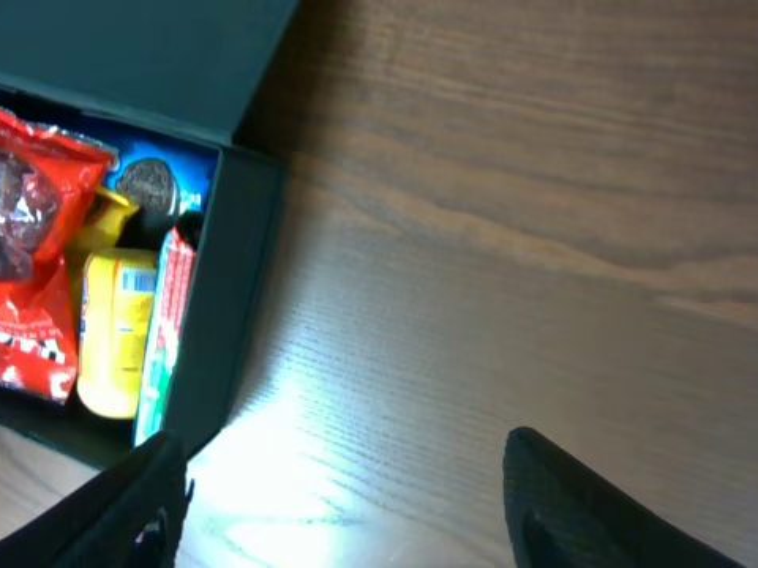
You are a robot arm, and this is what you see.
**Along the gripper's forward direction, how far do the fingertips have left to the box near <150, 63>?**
~19.1 centimetres

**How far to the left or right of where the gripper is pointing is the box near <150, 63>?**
left 9.0 centimetres

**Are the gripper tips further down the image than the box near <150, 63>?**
yes

